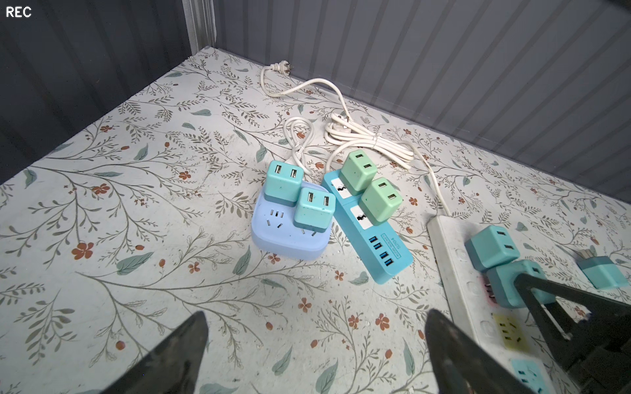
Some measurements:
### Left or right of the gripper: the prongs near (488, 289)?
Right.

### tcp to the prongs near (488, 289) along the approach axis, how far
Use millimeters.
Around 138 millimetres.

